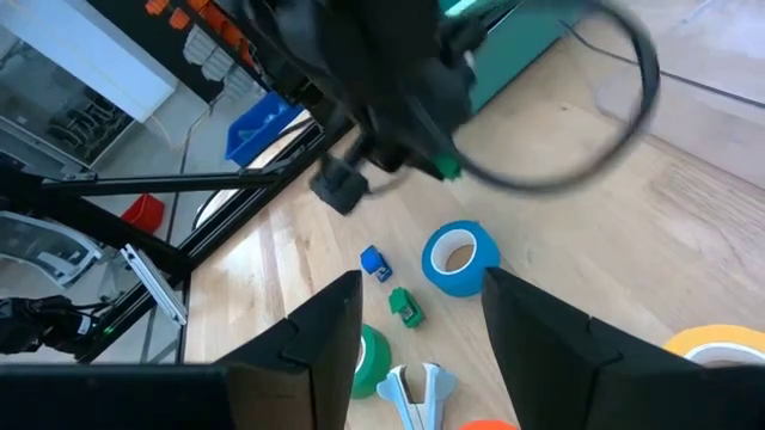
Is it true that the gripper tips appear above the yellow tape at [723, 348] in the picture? yes
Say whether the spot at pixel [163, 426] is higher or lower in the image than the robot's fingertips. lower
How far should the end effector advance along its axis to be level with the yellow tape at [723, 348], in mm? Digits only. 64
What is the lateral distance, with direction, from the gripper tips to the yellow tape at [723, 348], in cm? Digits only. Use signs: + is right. 16.1
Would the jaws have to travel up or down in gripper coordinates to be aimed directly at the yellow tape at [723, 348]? down
